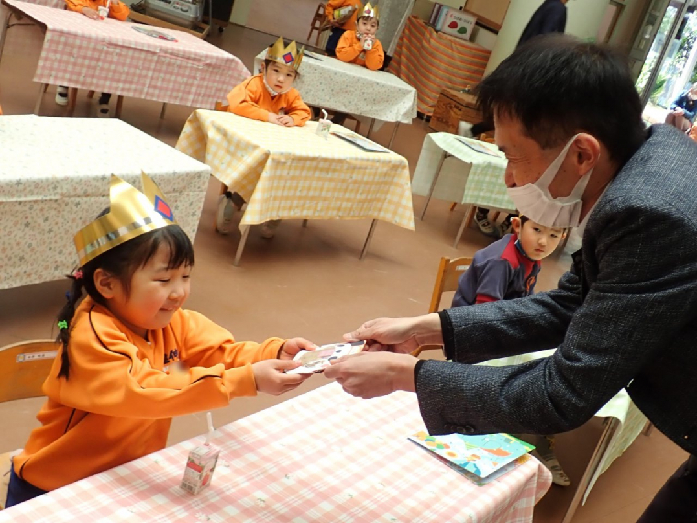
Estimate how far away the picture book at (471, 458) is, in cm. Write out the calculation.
Edge pixels: (416, 443), (534, 446)
Actual span ~ 27.0 cm
Span in the image = sqrt((534 - 416)**2 + (446 - 443)**2) = 118 px
Focal length ~ 720 px
Distance from the camera = focal length * actual span / span in the image = 720 * 27.0 / 118 = 164.7 cm
